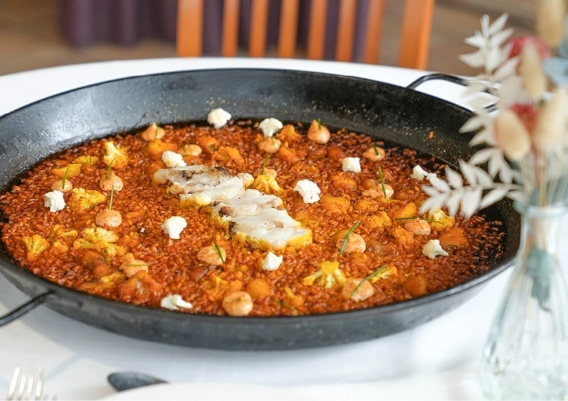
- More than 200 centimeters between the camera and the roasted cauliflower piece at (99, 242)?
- No.
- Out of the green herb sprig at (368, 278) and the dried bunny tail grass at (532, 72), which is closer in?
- Going with the dried bunny tail grass.
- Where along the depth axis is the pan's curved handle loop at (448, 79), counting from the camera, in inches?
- The pan's curved handle loop at (448, 79) sits about 52.1 inches away.
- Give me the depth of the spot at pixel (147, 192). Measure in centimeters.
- Estimated at 124.6 centimeters.
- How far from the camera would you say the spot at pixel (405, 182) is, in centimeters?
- The camera is 127.6 centimeters from the spot at pixel (405, 182).
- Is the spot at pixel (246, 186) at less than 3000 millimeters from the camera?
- Yes.
